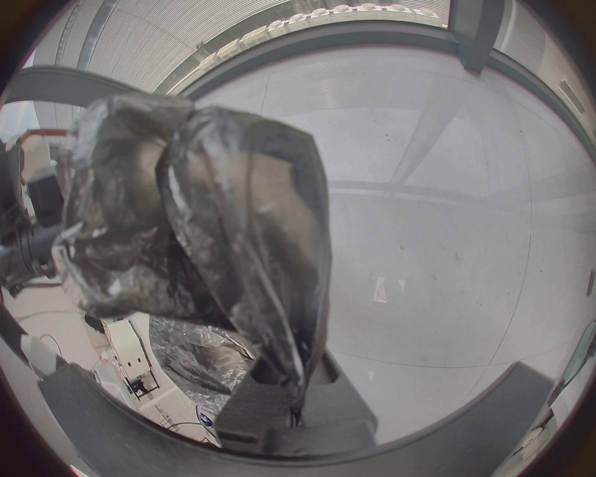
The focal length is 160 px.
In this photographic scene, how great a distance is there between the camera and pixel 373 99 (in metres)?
0.30

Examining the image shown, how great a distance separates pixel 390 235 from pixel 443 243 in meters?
0.12

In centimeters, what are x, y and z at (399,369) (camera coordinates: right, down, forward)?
(26.8, 33.6, 30.2)

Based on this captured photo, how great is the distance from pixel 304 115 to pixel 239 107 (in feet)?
0.87

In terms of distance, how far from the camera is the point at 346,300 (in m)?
0.35

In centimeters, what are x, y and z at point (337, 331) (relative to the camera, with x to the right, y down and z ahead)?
(10.2, 22.9, 36.5)

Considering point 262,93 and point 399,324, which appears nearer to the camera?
point 399,324

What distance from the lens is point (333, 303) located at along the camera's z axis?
0.37 meters

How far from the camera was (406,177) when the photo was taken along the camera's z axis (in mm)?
290

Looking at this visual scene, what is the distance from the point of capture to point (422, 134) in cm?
26.3

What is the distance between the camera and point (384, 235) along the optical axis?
1.039 ft

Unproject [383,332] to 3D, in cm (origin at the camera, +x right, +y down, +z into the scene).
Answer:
(20.4, 22.0, 32.2)

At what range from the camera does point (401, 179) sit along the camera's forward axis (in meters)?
0.29

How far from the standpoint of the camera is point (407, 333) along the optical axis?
0.983ft

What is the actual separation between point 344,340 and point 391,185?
1.255 feet

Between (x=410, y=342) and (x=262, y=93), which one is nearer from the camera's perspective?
(x=410, y=342)

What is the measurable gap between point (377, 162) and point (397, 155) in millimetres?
50

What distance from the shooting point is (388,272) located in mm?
317

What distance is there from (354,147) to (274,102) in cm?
29.4

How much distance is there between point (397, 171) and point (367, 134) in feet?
0.36

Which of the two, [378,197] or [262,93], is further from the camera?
[262,93]
